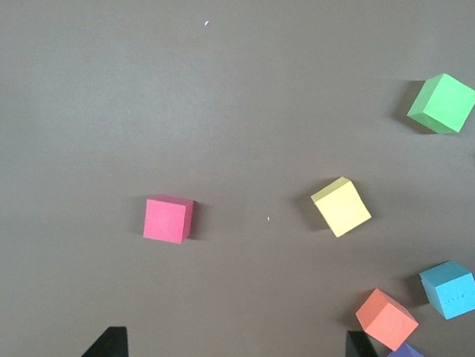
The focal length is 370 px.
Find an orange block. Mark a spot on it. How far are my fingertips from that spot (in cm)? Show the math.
Where the fingertips would meet: at (237, 350), depth ≈ 16.4 cm
Orange block: at (384, 318), depth ≈ 57.4 cm
Ahead = object depth − fingertip depth = 57.4 − 16.4 = 41.0 cm
Right of the fingertips ≈ 20.3 cm
Down from the fingertips ≈ 10.6 cm
Distance = √(ahead² + right² + down²) = √(41.0² + 20.3² + 10.6²) = 47.0 cm
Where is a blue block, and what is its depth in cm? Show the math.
Position in the image: (450, 286)
Edge pixels: (441, 265), (461, 314)
Apparent span = √((461 − 441)² + (314 − 265)²) = 53 px
Actual span ≈ 8.0 cm
Depth = focal length × actual span ÷ apparent span = 370 × 8.0 ÷ 53 = 55.8 cm
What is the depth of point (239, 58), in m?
0.567
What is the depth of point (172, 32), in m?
0.563
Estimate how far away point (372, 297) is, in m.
0.620
